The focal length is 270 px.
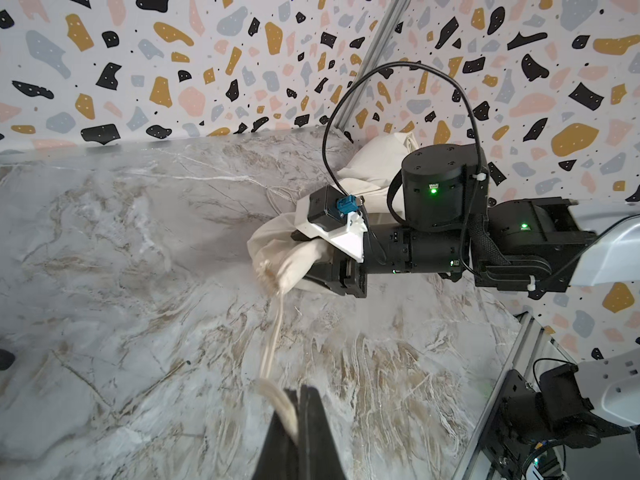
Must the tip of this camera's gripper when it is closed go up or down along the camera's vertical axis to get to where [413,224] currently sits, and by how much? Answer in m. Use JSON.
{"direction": "up", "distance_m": 0.068}

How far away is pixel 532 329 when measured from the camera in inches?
27.05

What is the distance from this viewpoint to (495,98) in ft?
2.13

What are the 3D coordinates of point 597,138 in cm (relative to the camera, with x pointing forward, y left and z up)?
(57.5, -53.7, 18.5)

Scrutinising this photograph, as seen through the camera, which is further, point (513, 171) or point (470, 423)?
point (513, 171)

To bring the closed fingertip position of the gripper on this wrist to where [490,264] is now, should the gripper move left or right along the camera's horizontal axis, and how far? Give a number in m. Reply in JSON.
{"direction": "right", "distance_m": 0.160}

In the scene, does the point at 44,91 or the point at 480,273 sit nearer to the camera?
the point at 480,273

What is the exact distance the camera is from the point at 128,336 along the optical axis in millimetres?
308

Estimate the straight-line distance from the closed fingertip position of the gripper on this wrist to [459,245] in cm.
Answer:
23.1

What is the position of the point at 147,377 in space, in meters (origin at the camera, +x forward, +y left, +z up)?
(0.295, 0.202, -0.150)

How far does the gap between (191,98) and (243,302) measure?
1.289ft

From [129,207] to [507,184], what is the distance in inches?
31.51

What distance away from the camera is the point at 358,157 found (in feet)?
2.22

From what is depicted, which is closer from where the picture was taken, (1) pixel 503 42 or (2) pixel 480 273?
(2) pixel 480 273

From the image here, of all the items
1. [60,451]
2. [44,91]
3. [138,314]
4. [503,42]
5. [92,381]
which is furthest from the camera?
[503,42]

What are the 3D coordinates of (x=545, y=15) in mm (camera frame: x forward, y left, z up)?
(569, -429, 403)

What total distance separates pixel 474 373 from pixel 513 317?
24.7 cm

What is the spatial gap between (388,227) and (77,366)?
0.37 m

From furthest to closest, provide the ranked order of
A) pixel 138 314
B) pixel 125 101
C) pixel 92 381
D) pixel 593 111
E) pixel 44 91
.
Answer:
pixel 593 111 → pixel 125 101 → pixel 44 91 → pixel 138 314 → pixel 92 381

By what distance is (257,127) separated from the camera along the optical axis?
0.68 m

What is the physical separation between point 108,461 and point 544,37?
929 mm

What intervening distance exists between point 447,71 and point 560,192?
0.36 metres

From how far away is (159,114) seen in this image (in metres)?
0.49

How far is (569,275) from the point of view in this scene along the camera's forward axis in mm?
247

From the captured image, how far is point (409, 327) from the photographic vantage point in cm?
51.8

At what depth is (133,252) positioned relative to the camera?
1.201ft

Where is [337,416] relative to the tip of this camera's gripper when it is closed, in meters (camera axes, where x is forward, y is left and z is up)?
(0.275, -0.030, -0.176)
